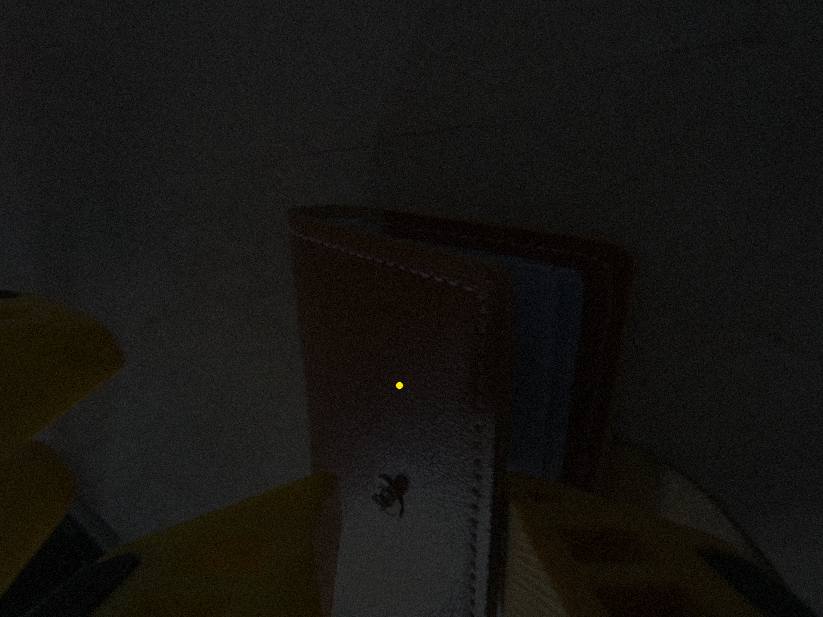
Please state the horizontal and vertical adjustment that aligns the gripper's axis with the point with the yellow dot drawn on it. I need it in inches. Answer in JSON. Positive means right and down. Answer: {"right_in": -0.1, "down_in": -0.7}
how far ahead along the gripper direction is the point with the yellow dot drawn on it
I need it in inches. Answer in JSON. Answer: {"value_in": 0.4}
